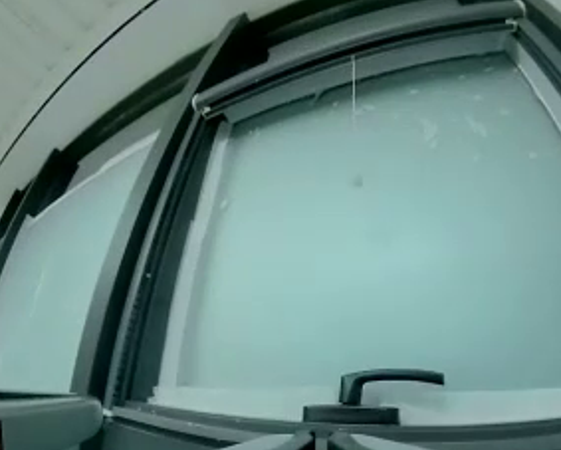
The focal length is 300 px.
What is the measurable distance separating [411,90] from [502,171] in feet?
0.977

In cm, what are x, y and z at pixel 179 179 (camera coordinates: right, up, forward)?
(-23.6, 11.0, 70.5)

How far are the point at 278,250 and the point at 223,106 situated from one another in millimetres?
483

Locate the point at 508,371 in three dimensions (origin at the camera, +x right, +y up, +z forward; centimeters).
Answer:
(26.3, -16.1, 25.7)

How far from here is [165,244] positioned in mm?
624

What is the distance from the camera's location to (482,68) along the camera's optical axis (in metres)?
0.548

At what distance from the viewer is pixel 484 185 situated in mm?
404

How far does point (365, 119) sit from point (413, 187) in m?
0.223

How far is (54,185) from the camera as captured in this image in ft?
6.341

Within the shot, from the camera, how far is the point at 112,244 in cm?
62.2

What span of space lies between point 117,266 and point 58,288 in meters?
0.619

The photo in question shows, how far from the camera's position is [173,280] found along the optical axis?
60.9 centimetres

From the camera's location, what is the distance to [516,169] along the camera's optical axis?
1.280 feet

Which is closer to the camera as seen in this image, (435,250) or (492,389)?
(492,389)

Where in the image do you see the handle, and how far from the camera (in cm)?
(375, 375), 30.6 cm

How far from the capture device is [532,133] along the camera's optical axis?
40.9 cm

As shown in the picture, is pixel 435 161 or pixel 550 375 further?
pixel 435 161

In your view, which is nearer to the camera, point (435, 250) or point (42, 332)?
point (435, 250)
